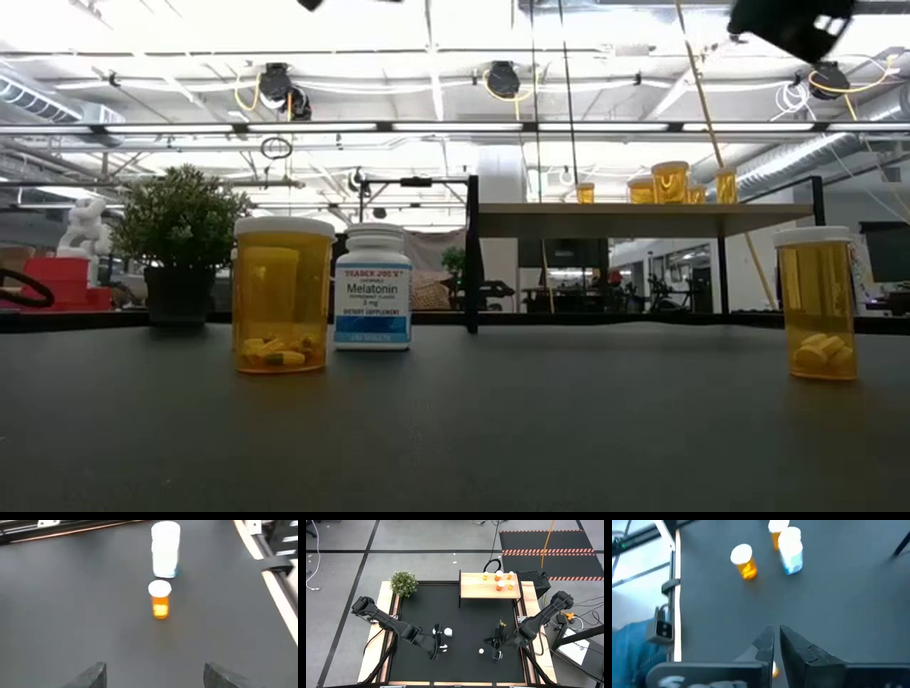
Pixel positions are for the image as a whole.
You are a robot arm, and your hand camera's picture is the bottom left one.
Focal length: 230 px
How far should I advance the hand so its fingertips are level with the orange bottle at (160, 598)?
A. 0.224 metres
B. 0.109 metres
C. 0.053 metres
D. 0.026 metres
A.
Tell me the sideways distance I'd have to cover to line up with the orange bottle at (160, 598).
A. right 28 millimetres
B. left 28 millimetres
A.
